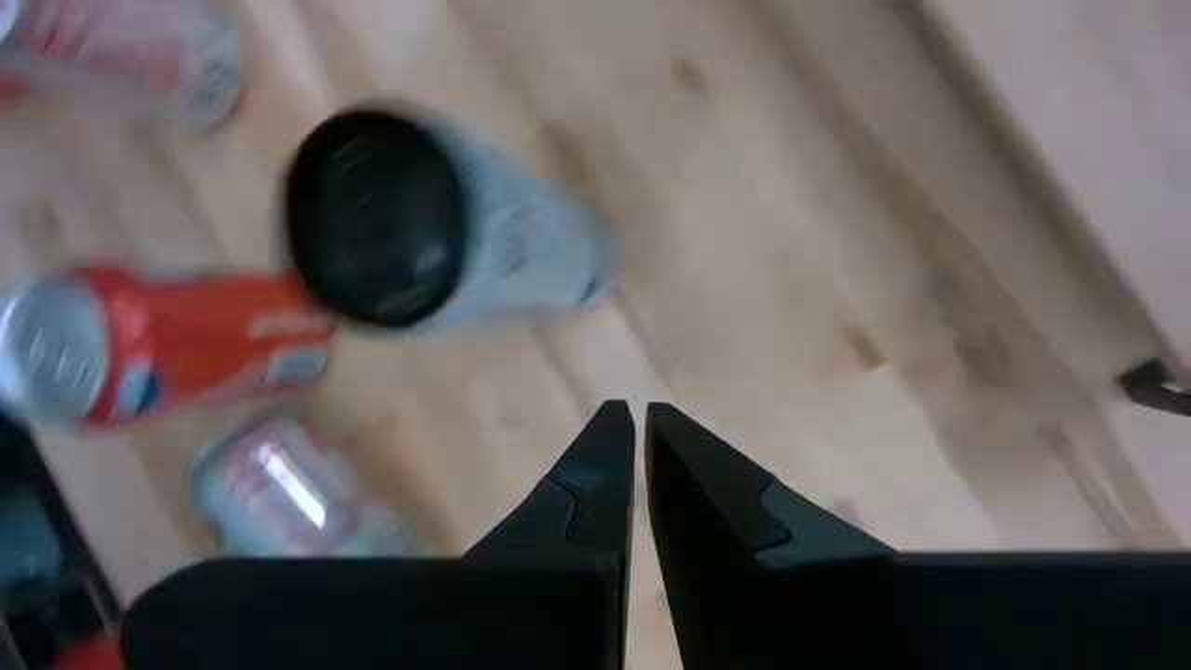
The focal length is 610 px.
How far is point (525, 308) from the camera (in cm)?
20.1
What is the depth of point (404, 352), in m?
0.316
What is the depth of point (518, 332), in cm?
30.0
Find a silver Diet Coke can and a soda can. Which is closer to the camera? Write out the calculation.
Silver Diet Coke can: pixel (146, 53), depth ≈ 27.3 cm
Soda can: pixel (131, 345), depth ≈ 21.3 cm
Depths: 21.3 < 27.3
Answer: soda can
